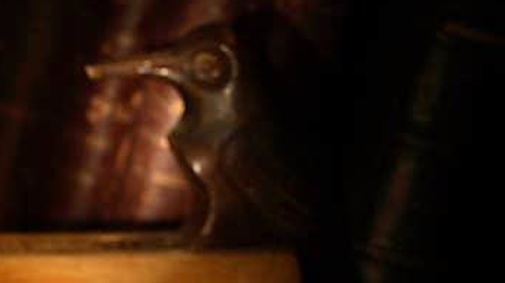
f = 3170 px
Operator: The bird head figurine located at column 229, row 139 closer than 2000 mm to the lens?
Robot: yes
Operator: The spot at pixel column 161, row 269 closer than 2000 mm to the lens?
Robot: yes
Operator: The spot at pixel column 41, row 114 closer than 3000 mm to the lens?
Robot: yes
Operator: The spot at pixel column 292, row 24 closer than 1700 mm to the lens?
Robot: yes
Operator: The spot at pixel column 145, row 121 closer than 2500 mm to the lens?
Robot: yes
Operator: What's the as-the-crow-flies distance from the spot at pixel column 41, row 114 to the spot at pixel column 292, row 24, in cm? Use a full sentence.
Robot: The estimated distance from the spot at pixel column 292, row 24 to the spot at pixel column 41, row 114 is 12.4 cm.
